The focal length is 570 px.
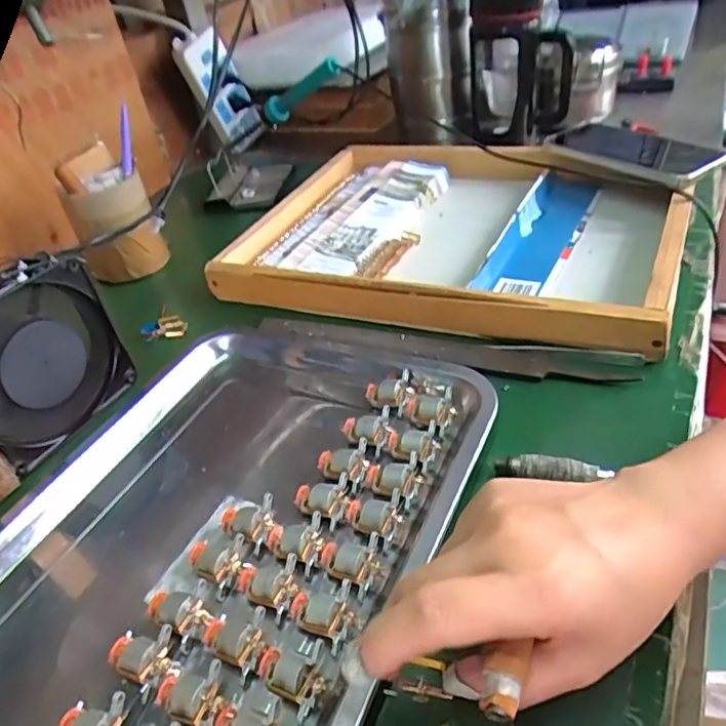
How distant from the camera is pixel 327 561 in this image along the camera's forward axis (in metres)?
0.310

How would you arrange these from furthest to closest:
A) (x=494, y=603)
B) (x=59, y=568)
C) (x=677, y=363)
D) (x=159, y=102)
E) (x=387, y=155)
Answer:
(x=159, y=102)
(x=387, y=155)
(x=59, y=568)
(x=677, y=363)
(x=494, y=603)

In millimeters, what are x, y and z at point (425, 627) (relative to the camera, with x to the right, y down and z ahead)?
(20, 87, 189)

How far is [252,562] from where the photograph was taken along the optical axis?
0.329 metres

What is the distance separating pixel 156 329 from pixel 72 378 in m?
0.116

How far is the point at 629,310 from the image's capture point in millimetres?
387

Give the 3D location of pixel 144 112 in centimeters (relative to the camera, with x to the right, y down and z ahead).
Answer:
(-31.3, -35.8, 81.9)

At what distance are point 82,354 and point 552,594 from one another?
37.7 cm

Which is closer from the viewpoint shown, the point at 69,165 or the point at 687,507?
the point at 687,507

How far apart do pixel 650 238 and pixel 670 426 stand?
0.772 ft

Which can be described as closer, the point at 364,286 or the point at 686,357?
the point at 686,357

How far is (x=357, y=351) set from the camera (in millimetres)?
439

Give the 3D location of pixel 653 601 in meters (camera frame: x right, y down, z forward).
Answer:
(0.106, 0.087, 0.209)

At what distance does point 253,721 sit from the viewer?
0.817 ft

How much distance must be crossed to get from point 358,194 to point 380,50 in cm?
38.5

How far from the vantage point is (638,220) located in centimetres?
54.5

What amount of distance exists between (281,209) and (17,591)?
0.434 metres

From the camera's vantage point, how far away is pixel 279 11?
1.107 meters

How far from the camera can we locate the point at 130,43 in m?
0.832

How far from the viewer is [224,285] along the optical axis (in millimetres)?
549

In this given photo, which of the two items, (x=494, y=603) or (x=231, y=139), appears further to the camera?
(x=231, y=139)

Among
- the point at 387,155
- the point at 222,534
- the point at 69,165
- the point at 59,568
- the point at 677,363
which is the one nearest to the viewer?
the point at 222,534

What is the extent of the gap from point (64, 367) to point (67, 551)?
153 mm
